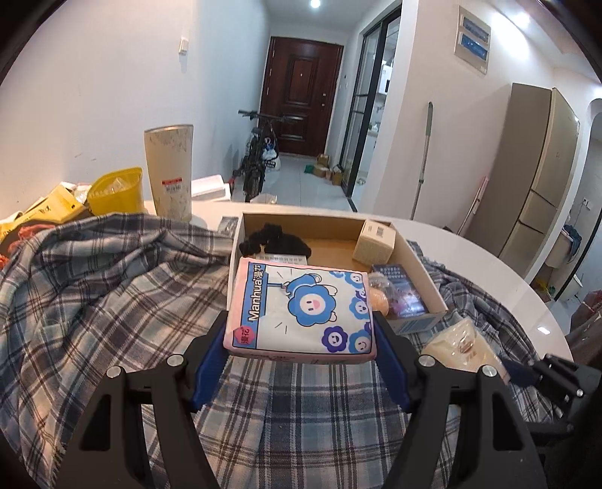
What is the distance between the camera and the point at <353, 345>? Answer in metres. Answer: The point at <353, 345> sits 0.1 m from the camera.
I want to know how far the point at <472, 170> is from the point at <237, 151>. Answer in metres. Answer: The distance of the point at <472, 170> from the point at <237, 151> is about 2.5 m.
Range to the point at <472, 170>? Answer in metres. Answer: The estimated depth of the point at <472, 170> from the camera is 1.3 m.
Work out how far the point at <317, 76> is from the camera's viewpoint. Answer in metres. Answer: The point at <317, 76> lies at roughly 3.0 m from the camera.
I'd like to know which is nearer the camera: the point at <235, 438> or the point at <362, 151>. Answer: Of the point at <235, 438> and the point at <362, 151>, the one in front from the camera's view is the point at <235, 438>.
